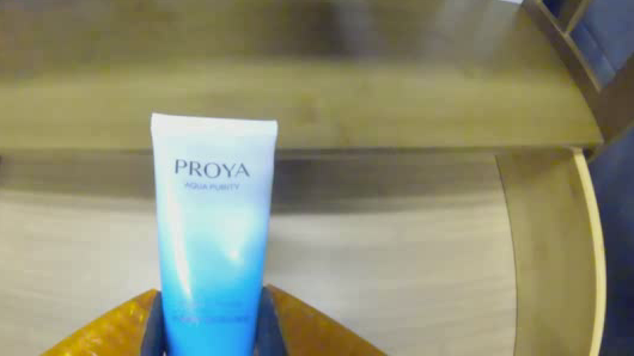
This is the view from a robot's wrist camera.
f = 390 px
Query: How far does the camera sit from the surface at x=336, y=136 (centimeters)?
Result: The surface at x=336, y=136 sits about 20.3 cm away.
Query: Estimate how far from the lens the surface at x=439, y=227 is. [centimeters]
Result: The surface at x=439, y=227 sits about 30.6 cm away.
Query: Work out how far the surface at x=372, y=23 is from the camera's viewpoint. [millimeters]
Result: Estimated at 249 mm.
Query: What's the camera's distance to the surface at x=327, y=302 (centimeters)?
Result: I'd say 26.9 cm.
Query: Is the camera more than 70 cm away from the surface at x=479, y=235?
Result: no
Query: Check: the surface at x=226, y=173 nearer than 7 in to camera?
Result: yes
